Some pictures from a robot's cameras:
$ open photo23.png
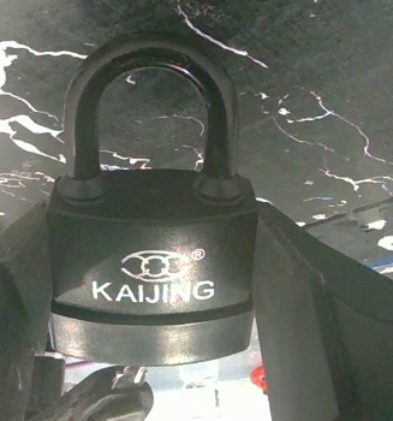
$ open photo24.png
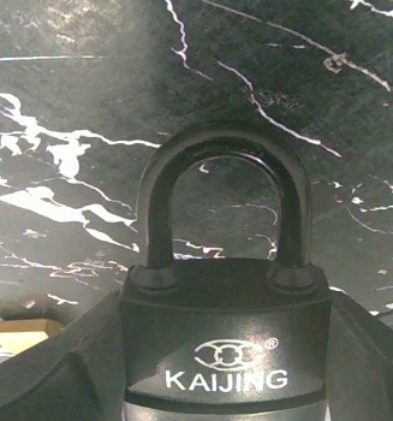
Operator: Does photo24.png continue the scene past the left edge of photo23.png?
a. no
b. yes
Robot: b
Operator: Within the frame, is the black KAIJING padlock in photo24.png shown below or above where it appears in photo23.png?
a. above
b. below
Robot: b
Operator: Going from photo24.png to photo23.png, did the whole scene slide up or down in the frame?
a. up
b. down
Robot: a
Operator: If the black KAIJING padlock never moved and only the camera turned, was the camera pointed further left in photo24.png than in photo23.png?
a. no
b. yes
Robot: b
